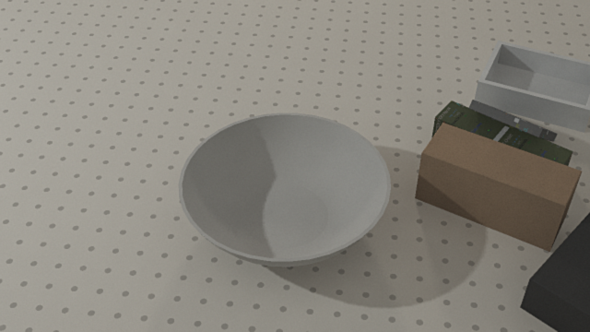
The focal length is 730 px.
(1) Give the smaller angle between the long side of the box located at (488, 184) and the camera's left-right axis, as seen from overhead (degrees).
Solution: Around 31°
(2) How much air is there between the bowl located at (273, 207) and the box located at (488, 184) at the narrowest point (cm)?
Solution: Around 3.0cm
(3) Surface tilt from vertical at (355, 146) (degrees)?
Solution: Around 27°
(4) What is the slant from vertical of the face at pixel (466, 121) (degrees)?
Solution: Around 90°
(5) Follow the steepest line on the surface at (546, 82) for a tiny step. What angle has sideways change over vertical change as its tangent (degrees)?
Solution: Around 90°
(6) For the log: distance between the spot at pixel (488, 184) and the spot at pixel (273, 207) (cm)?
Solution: Around 18.3cm
